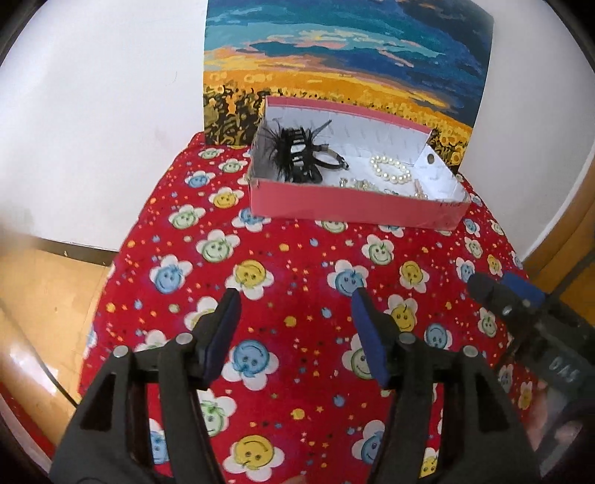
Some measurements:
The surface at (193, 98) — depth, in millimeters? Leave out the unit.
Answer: 328
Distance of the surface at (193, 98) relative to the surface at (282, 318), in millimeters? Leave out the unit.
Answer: 390
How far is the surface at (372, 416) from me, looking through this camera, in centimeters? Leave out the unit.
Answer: 11.9
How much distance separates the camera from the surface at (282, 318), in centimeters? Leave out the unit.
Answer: 17.0
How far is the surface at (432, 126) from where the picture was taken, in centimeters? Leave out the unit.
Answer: 31.5
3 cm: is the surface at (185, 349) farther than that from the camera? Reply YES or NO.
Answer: YES
